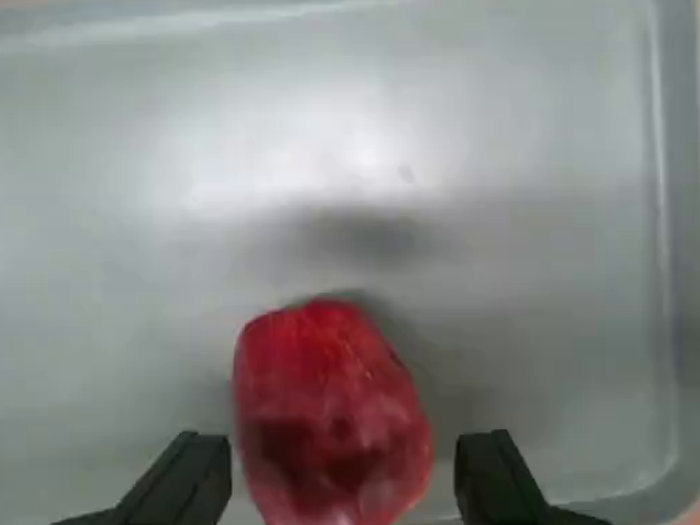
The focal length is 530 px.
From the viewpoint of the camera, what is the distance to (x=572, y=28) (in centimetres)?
21.1

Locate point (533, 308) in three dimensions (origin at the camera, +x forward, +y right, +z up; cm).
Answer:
(22.7, 8.1, -2.0)

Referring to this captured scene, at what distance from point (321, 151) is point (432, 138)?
4.6 centimetres

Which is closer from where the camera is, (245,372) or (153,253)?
(245,372)

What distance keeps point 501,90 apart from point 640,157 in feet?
0.217

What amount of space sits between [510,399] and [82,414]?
7.53 inches

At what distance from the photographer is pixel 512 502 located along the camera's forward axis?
0.332ft

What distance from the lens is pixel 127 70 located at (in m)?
0.219

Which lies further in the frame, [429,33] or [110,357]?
[110,357]

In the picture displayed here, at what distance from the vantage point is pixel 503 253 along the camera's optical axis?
224 mm

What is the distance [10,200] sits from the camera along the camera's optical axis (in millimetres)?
227

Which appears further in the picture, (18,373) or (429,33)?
(18,373)

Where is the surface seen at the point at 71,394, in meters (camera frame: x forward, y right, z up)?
(0.238, -0.123, -0.058)

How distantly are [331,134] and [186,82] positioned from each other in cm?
6.2

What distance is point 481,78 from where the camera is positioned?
21.5 cm

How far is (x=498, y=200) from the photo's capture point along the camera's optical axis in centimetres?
22.2

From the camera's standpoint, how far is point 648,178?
21.8 centimetres

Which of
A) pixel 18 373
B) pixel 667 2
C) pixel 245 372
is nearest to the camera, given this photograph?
pixel 245 372

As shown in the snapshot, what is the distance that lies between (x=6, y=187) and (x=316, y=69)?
0.452 feet

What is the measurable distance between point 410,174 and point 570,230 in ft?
0.239

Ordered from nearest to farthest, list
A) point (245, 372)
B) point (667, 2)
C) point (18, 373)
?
point (245, 372), point (667, 2), point (18, 373)

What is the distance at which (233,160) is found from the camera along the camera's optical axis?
0.223 meters

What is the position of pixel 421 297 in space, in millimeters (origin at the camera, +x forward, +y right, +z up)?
(228, 31, -15)
